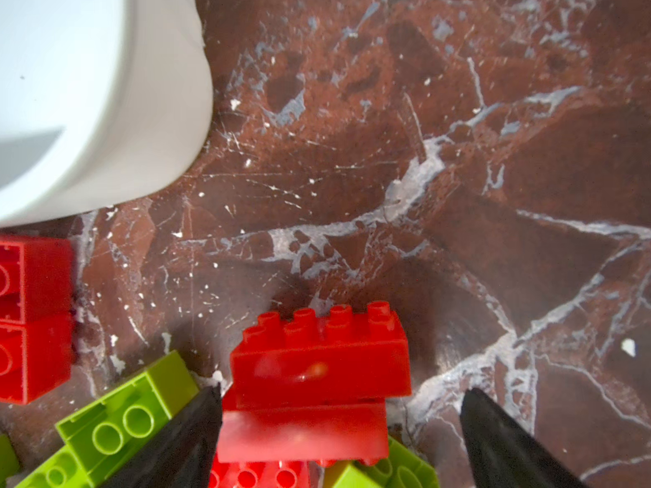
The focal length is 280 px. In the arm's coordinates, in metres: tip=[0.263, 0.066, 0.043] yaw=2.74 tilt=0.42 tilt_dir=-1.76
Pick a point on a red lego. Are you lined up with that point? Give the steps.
Red lego: pixel (310, 360)
Where the gripper would land: (335, 391)
Gap right in the picture: about -0.009 m
Gap up in the picture: about 0.010 m
Picture right, in the arm's axes = (cos(yaw), sin(yaw)) = (cos(2.74), sin(2.74)) = (-0.920, 0.391)
Picture up, in the arm's axes = (-sin(yaw), cos(yaw)) = (-0.391, -0.920)
Move = gap right * picture right + gap up * picture up = -0.009 * (-0.920, 0.391) + 0.010 * (-0.391, -0.920) = (0.004, -0.013) m
New position = tip + move = (0.263, 0.066) + (0.004, -0.013) = (0.267, 0.053) m
Distance to move = sqrt(0.004^2 + (-0.013)^2) = 0.014 m
Lined up (within 0.02 m)? 0.014 < 0.02, so yes
